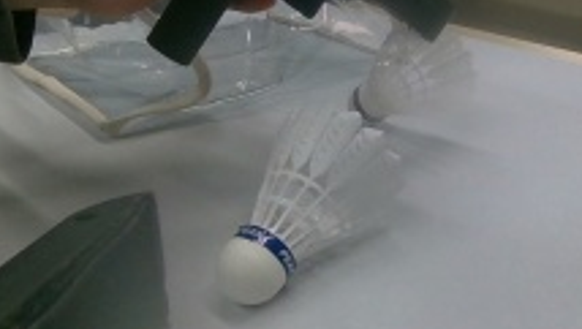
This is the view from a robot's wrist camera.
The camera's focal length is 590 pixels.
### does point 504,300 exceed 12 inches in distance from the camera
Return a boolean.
false

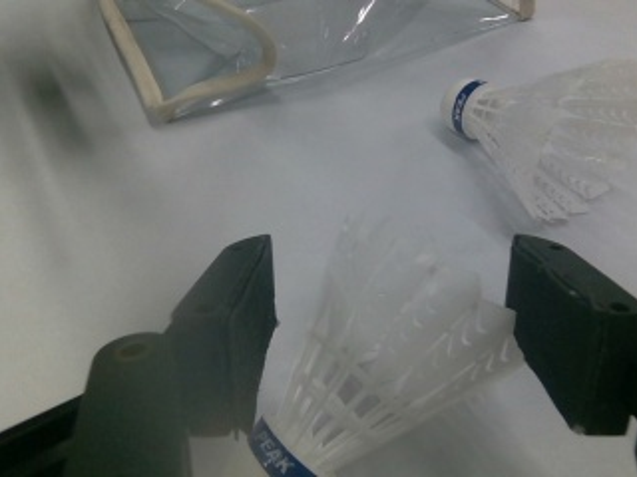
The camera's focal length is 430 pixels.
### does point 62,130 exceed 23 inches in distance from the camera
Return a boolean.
false

